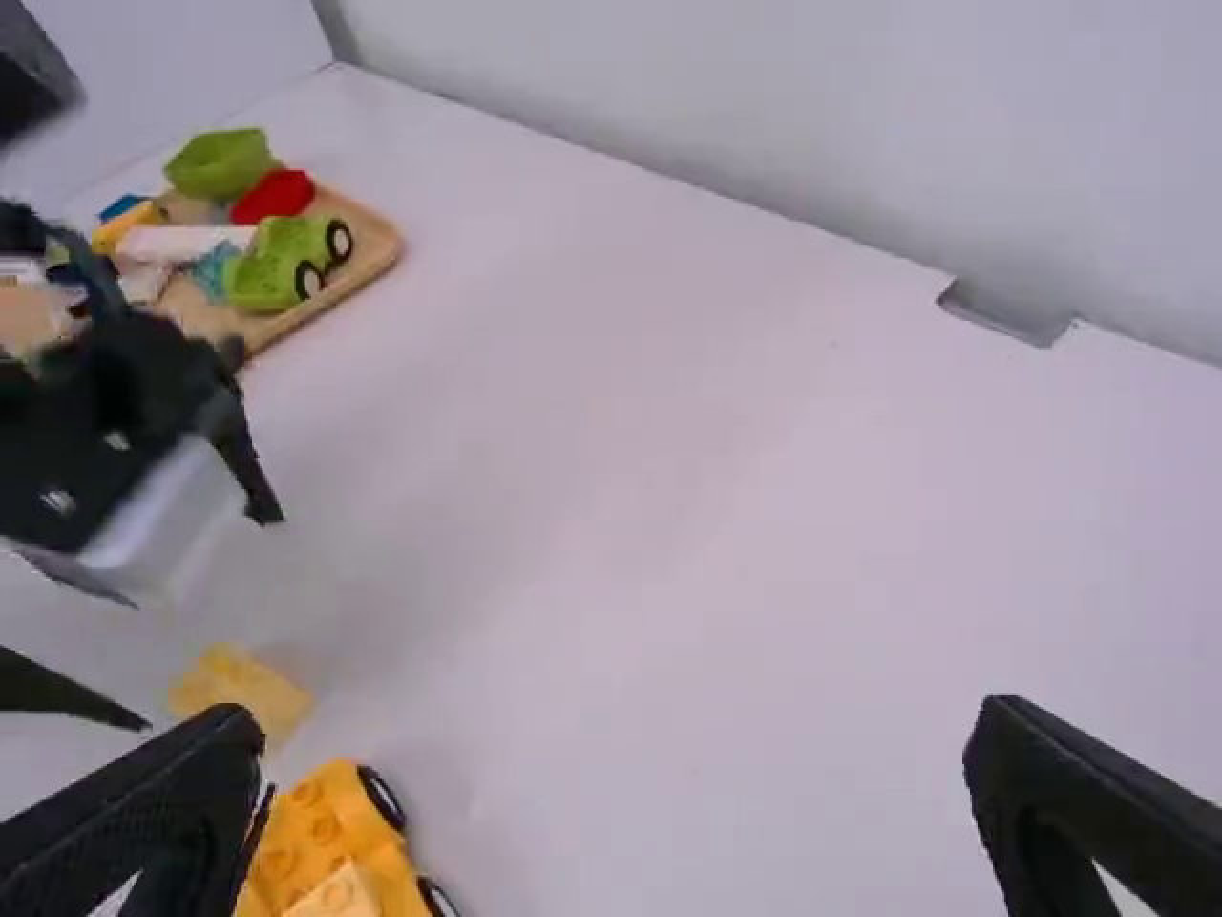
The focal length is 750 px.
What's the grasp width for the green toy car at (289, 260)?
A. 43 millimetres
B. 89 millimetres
B
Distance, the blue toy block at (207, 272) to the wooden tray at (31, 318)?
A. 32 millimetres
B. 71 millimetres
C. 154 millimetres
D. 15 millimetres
C
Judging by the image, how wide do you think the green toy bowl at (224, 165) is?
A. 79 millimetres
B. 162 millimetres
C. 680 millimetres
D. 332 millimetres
A
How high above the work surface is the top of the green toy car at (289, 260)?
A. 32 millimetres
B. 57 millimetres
A
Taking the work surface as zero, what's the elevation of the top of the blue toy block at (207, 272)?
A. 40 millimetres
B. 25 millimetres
B
